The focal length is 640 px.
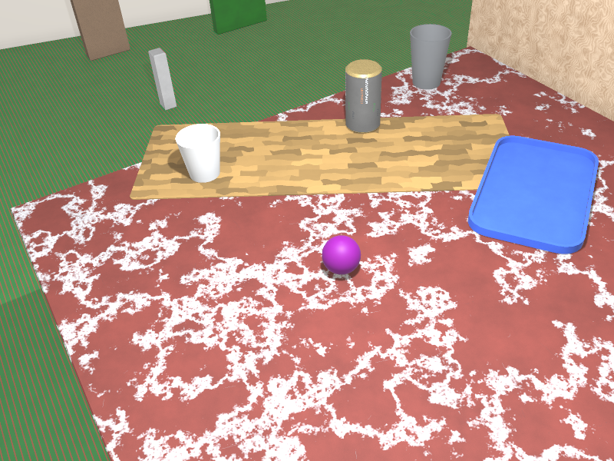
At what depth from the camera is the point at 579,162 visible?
1.098 m

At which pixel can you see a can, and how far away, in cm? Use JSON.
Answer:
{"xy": [363, 95], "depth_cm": 114.5}

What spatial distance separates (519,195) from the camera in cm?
103.9

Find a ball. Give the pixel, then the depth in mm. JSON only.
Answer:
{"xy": [341, 254], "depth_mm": 892}

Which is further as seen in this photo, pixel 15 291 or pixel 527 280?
pixel 15 291

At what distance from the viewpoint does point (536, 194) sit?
1.038 m

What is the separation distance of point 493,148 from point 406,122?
0.603 feet

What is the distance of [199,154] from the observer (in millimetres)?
1060

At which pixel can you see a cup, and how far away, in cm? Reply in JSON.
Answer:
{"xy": [428, 54], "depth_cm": 125.7}

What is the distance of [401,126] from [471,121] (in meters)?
0.136

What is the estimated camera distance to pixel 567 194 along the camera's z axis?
1.036 meters

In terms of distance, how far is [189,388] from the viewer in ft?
2.606

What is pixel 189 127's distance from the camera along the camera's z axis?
3.612ft

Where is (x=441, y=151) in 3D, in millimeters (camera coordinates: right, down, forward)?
(243, -142, 1146)

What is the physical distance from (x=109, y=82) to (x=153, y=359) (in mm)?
2148

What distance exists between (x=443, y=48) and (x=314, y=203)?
0.453 m

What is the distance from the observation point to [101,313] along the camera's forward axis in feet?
2.938

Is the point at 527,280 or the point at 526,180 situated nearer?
the point at 527,280

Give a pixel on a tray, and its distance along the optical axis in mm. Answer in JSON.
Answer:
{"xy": [536, 194], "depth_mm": 1038}

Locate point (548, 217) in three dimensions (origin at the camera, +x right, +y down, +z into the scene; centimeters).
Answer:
(37.8, -2.1, 99.6)

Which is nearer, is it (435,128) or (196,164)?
(196,164)
